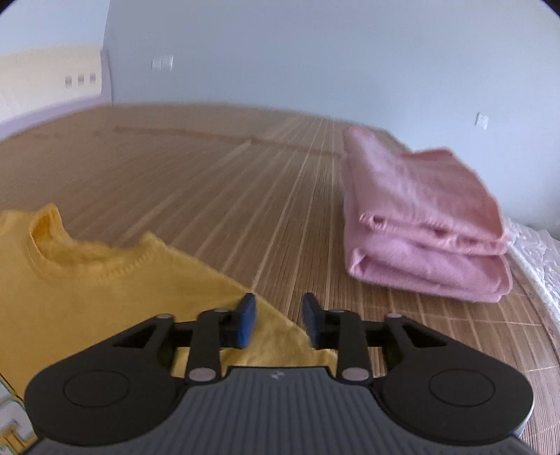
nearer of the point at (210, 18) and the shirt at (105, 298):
shirt at (105, 298)
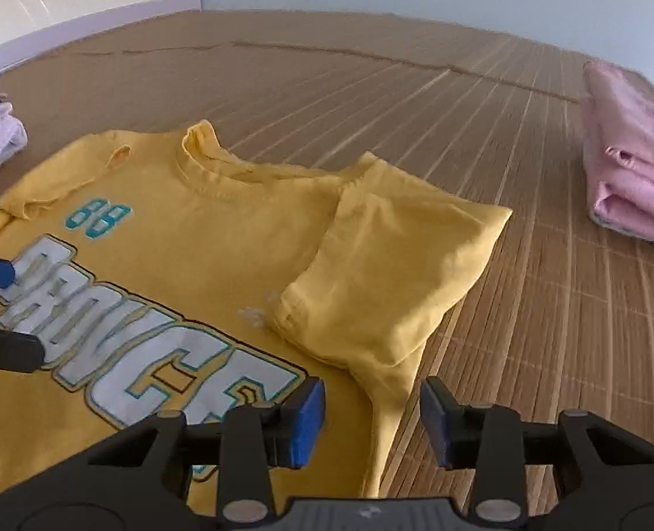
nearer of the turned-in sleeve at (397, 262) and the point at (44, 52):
turned-in sleeve at (397, 262)
